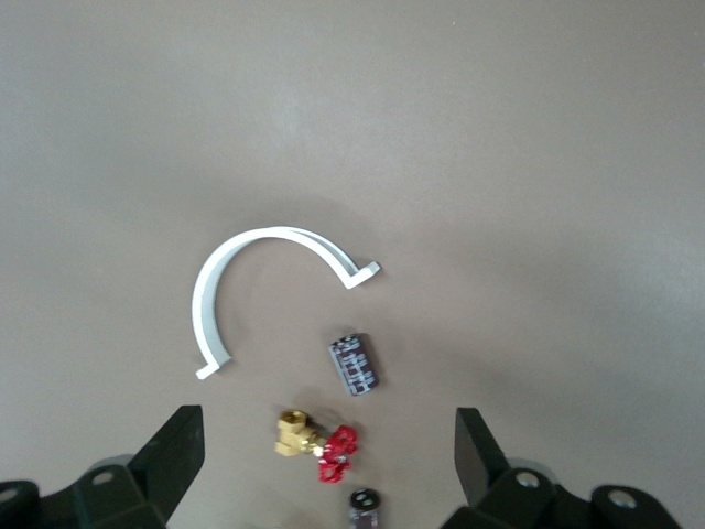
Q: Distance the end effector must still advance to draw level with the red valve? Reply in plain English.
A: Around 0.196 m forward.
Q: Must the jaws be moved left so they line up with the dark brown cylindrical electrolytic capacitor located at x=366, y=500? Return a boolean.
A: False
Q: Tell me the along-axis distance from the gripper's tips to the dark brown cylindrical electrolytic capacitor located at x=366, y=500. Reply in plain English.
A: Something like 0.215 m.
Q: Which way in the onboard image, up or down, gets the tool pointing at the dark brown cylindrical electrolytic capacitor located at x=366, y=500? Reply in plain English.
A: The answer is down.
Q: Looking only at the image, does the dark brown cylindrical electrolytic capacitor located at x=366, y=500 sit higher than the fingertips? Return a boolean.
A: False.
